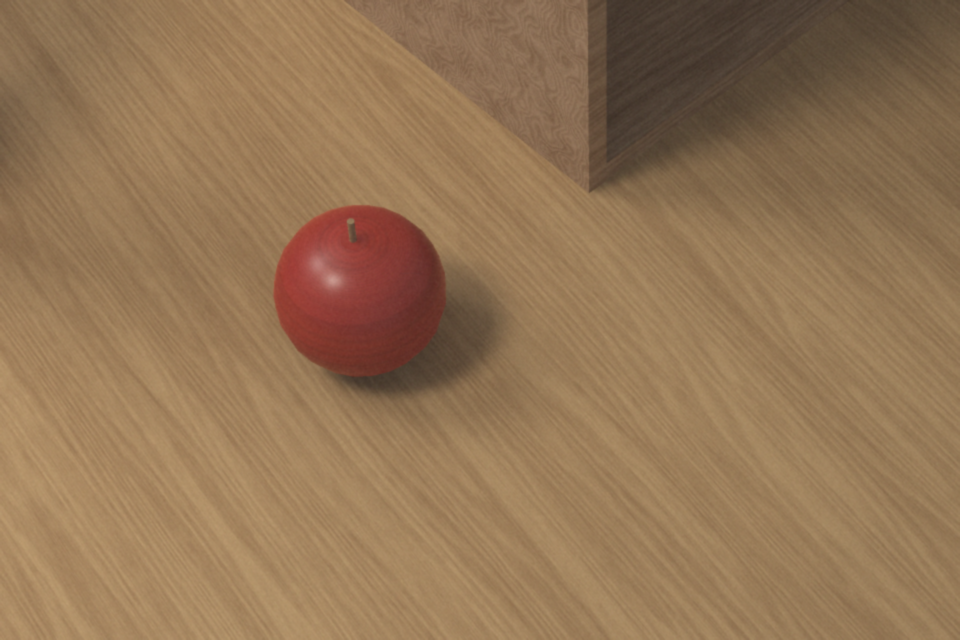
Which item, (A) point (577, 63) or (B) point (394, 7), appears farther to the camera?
(B) point (394, 7)

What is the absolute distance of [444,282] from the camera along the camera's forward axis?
81.4 cm

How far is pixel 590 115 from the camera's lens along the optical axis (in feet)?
2.773

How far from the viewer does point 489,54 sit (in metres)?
0.876

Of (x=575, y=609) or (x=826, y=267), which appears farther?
(x=826, y=267)

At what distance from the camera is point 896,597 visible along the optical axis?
76.6 centimetres

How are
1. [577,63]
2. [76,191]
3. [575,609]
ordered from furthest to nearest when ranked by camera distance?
[76,191], [577,63], [575,609]

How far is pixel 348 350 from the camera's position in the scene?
2.614 feet

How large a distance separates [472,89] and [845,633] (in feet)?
0.890

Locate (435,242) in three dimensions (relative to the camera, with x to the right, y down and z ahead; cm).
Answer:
(-1.7, -2.9, 86.7)

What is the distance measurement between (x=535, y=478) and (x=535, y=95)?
154 millimetres

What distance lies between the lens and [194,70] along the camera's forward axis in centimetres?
92.7

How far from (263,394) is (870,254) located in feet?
0.753

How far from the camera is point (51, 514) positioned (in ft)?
2.626

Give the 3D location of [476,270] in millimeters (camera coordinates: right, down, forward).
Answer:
(-1, -18, 858)

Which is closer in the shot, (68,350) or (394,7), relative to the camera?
(68,350)

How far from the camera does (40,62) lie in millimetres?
934

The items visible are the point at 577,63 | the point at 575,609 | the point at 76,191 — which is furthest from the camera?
the point at 76,191

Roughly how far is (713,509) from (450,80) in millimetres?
222

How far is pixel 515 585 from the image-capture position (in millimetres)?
775

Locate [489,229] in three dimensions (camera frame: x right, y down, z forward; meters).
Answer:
(0.004, -0.034, 0.870)

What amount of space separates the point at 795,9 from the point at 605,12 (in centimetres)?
13.8

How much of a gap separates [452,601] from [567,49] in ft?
0.666
